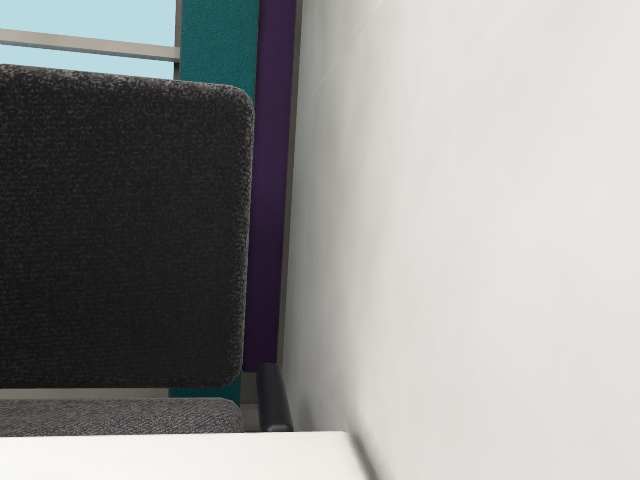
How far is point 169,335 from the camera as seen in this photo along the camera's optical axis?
1.223 metres

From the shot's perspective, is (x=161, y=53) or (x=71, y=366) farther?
(x=161, y=53)

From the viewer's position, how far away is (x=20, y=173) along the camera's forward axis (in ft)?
3.711

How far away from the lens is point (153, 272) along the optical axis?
1201mm

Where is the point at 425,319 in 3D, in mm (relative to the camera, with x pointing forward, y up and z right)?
(475, -78, 103)

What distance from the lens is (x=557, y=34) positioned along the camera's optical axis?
0.956 ft

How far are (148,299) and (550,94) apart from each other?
1.098 m

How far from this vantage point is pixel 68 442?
25.20 inches

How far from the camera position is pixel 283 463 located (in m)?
0.622

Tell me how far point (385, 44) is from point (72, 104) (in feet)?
2.690

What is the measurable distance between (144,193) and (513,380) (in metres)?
1.042

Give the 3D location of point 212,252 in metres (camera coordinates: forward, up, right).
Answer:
(1.219, -0.031, -0.270)

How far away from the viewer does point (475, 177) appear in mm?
386

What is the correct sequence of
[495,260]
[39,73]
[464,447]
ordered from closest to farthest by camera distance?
[495,260] → [464,447] → [39,73]

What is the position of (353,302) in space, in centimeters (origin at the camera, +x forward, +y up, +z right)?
(77.2, -9.9, 5.3)

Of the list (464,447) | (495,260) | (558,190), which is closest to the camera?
(558,190)

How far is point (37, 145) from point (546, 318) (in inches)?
46.71

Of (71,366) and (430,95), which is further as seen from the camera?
(71,366)

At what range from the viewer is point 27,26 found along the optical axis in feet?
6.483

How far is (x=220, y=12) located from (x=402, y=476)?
1854mm

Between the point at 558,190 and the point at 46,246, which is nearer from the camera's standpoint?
the point at 558,190

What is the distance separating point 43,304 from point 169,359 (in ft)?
1.070

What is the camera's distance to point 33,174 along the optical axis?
1136 mm
